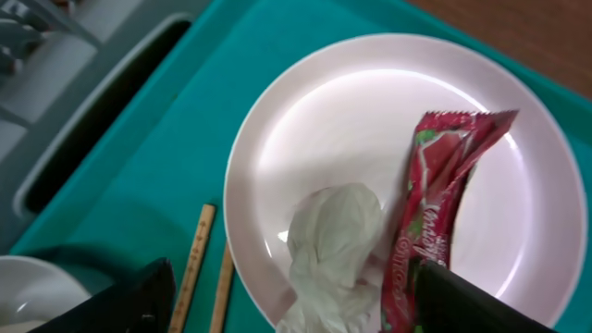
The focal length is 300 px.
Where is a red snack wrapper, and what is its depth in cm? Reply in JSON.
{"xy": [435, 203], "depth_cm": 14.3}
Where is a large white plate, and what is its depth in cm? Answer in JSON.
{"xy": [342, 120], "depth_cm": 17.6}
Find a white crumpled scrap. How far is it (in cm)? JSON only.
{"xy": [338, 235], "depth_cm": 14.2}
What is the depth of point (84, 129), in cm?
17.2
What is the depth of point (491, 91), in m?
0.165
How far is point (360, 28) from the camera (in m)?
0.201
